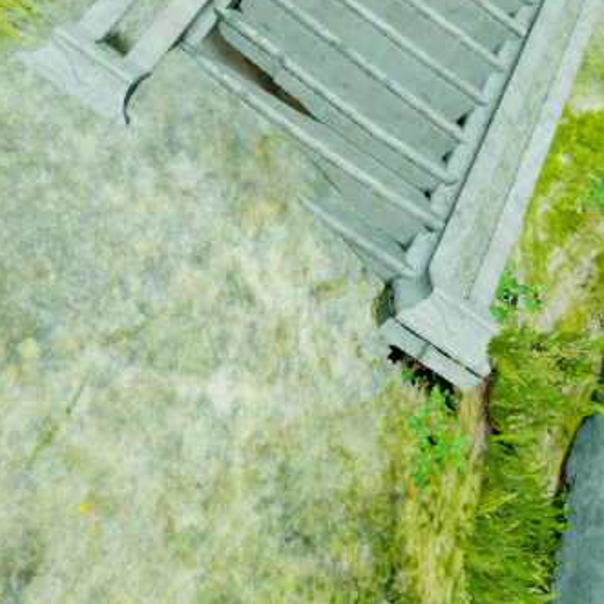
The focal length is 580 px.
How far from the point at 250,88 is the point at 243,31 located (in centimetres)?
43

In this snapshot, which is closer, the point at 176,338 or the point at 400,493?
the point at 176,338

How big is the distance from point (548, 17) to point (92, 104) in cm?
374

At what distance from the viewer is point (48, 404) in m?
2.46

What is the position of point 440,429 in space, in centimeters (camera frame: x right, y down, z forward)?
(85, 79, 379)

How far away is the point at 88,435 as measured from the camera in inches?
99.5

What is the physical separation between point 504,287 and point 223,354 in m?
2.56

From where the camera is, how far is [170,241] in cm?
303

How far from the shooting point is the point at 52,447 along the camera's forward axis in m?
2.43

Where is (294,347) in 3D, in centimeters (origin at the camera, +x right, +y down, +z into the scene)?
(-6, 25, 337)

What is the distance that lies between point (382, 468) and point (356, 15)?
10.4ft

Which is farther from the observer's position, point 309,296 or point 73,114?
point 309,296

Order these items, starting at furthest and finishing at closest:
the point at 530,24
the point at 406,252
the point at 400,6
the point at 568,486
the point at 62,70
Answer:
the point at 568,486, the point at 530,24, the point at 400,6, the point at 406,252, the point at 62,70

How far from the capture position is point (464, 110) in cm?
451

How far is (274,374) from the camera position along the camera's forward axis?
3238 millimetres

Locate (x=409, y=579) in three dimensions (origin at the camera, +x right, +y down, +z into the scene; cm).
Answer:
(61, 162, 359)

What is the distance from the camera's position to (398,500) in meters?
3.63

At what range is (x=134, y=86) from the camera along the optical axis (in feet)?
10.3

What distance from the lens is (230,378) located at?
120 inches

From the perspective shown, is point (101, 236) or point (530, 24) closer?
point (101, 236)

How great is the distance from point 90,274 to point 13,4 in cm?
165

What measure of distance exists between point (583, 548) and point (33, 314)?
4.68m

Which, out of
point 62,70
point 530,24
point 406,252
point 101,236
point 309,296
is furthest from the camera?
point 530,24
